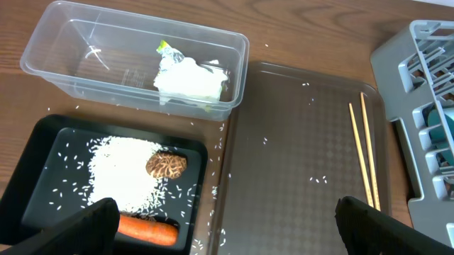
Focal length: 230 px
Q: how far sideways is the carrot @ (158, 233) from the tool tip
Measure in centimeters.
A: left by 10.1
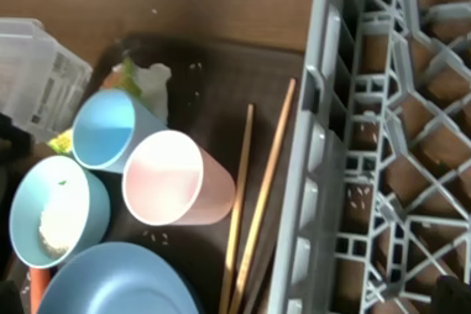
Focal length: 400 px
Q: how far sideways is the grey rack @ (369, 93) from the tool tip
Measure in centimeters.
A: right by 11.6
